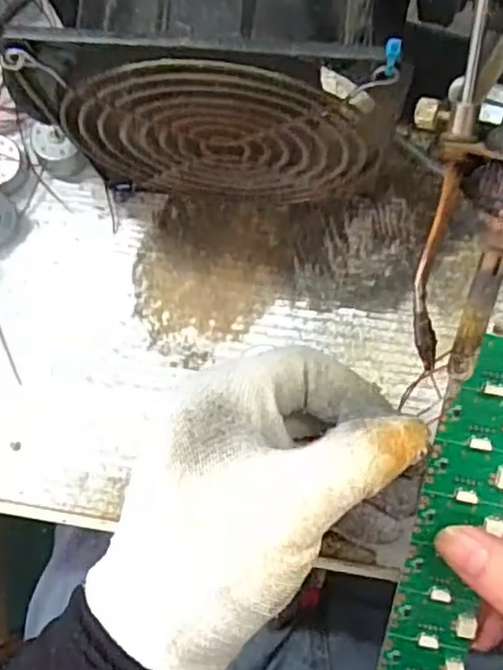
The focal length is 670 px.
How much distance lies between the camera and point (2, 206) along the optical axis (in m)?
0.30

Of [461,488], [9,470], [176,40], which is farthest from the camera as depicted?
[9,470]

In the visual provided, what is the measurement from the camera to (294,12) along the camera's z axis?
0.20 meters

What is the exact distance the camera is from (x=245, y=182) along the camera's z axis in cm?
27.9

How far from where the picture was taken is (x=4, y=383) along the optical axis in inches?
12.09

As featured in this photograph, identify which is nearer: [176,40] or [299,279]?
[176,40]

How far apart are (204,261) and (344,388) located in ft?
0.35

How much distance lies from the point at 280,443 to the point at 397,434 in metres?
0.04

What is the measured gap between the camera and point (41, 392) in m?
0.30

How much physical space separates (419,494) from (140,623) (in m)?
0.11

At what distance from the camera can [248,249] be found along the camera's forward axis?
310 millimetres

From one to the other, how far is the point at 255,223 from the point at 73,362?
0.341 feet

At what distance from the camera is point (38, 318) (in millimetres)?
311

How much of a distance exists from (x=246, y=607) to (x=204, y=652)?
0.064ft

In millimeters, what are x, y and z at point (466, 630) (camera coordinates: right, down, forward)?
(79, 109, 237)

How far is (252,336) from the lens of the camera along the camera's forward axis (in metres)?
0.30

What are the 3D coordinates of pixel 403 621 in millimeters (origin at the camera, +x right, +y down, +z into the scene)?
(57, 108, 244)

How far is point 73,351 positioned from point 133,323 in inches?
1.17

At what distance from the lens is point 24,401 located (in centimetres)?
30.5

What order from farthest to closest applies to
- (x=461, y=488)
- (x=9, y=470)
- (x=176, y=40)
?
(x=9, y=470), (x=461, y=488), (x=176, y=40)

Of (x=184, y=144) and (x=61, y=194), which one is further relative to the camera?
(x=61, y=194)

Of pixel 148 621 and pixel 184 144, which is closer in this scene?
pixel 148 621

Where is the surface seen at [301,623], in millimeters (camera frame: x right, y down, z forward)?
(32, 183, 413)
